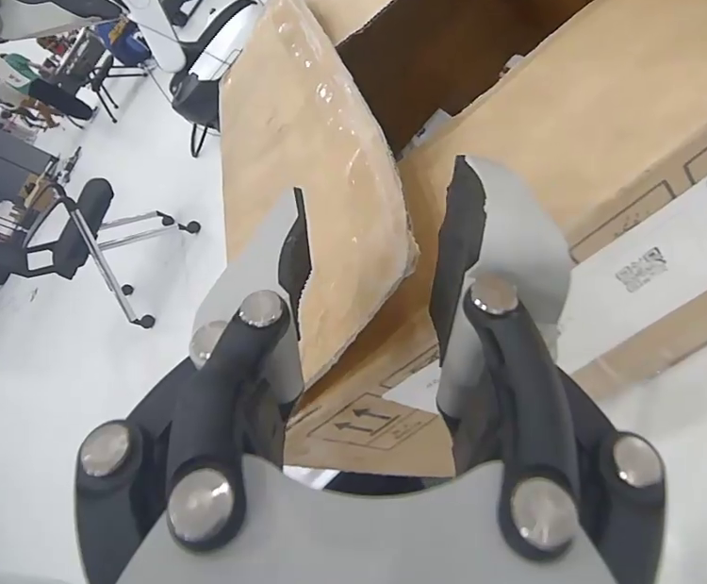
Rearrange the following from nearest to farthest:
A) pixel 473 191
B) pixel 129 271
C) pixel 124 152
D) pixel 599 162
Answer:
pixel 473 191 → pixel 599 162 → pixel 129 271 → pixel 124 152

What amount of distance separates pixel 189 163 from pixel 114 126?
2161 millimetres

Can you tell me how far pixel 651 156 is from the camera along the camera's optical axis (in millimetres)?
109

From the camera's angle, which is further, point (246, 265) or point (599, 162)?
point (599, 162)

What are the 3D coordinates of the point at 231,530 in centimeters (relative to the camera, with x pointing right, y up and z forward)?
(-1.6, -3.0, 6.4)

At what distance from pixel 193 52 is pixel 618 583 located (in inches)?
95.71

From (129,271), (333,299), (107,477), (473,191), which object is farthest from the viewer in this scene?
(129,271)

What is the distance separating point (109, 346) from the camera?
7.881ft

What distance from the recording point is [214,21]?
2038 millimetres

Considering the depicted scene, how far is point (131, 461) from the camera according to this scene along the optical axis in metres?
0.07

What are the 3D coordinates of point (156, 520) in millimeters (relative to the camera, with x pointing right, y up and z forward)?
(-28, -32, 71)

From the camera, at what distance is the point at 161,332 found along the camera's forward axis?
2.07 meters

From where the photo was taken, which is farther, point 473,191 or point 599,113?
point 599,113

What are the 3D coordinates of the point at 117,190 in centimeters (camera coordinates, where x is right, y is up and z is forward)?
(-171.5, 71.7, 327.1)

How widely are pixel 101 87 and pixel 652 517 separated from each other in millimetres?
5401

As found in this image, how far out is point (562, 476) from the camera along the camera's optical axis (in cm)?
6.5

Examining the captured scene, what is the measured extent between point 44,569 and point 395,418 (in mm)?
2553

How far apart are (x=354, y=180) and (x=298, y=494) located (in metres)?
0.12

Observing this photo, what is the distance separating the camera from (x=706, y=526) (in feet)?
0.66

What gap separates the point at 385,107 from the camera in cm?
33.6

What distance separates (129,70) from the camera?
432.8cm

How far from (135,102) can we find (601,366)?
464.6 cm
